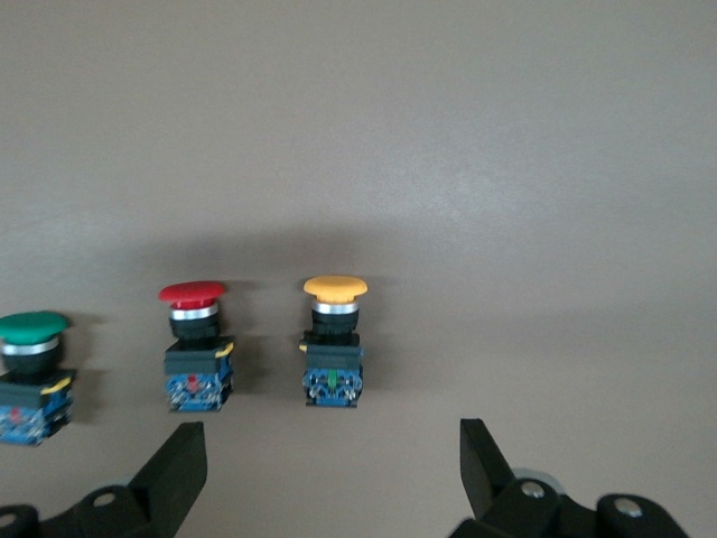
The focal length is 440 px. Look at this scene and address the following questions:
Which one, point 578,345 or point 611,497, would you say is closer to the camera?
point 611,497

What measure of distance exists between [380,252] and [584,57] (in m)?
0.178

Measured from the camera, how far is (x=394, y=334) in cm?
29.2

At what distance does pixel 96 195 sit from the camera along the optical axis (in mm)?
282

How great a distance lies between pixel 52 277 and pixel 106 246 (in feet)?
0.145

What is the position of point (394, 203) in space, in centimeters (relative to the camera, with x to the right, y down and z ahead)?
(2.2, -4.4, 28.2)

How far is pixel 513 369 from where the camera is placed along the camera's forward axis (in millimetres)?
294

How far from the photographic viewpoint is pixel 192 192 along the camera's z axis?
282 millimetres

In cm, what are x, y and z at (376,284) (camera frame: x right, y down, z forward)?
(1.1, 0.9, 28.8)

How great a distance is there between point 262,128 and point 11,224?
0.179 meters

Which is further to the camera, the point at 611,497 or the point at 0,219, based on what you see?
the point at 0,219

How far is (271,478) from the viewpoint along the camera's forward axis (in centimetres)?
30.4

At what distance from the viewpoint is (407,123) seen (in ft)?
0.906

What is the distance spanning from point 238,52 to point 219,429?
0.251 metres

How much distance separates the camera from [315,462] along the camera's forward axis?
0.302 m

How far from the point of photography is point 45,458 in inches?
11.93

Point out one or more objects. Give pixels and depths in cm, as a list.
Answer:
- yellow button (333, 335): 26.5 cm
